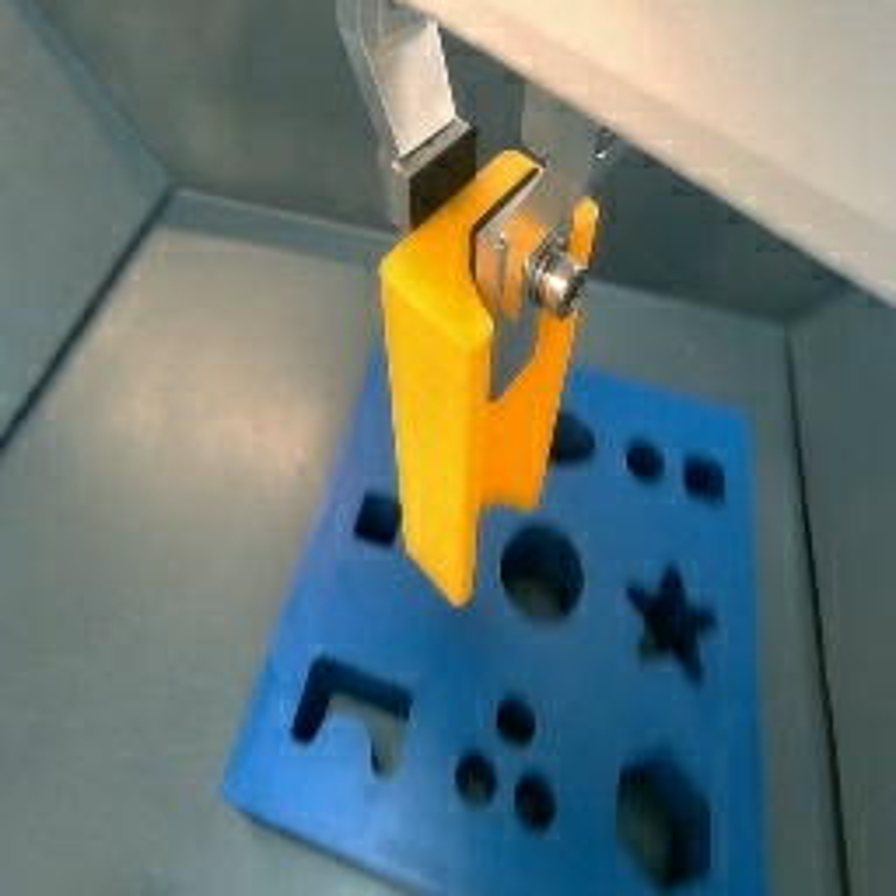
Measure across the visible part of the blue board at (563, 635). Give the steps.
Physical span: about 22.9 cm
Edge pixels: (285, 617), (753, 648)
Apparent span = sqrt((753 - 285)^2 + (648 - 617)^2) = 469 px
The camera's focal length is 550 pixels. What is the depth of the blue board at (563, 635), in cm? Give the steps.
Distance = focal length * physical span / apparent span = 550 * 22.9 / 469 = 26.9 cm
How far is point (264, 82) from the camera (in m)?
0.423
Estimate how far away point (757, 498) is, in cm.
35.6
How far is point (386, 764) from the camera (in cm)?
28.3
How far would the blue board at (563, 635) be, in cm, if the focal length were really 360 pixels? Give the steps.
Distance = focal length * physical span / apparent span = 360 * 22.9 / 469 = 17.6 cm
